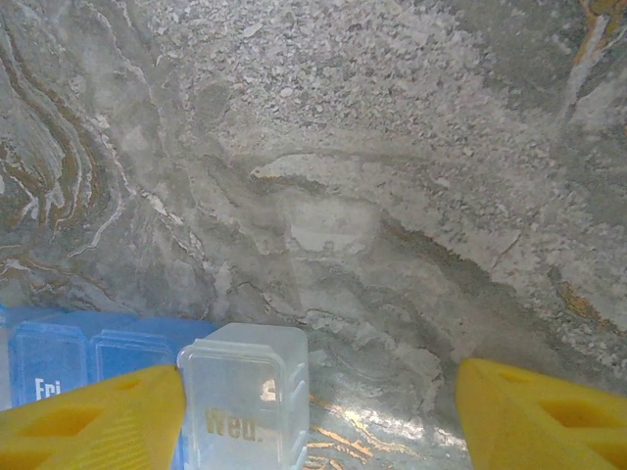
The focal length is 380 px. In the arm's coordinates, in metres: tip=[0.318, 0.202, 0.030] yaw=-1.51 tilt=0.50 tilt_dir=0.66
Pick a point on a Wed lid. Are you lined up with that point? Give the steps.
Wed lid: at (246, 393)
Going straight down, the gripper lands at: (334, 359)
Gap right in the picture ≈ -0.017 m
Gap up in the picture ≈ -0.002 m
Picture right, in the arm's axes = (cos(yaw), sin(yaw)) = (cos(-1.51), sin(-1.51)) = (0.061, -0.998)
Picture up, in the arm's axes = (-sin(yaw), cos(yaw)) = (0.998, 0.061)
Move = gap right × picture right + gap up × picture up = -0.017 × (0.061, -0.998) + (-0.002) × (0.998, 0.061) = (-0.003, 0.017) m
New position = tip + move = (0.318, 0.202) + (-0.003, 0.017) = (0.315, 0.219) m
Distance to move = √((-0.003)² + 0.017²) = 0.017 m
Lined up (within 0.02 m)? 0.017 < 0.02, so yes
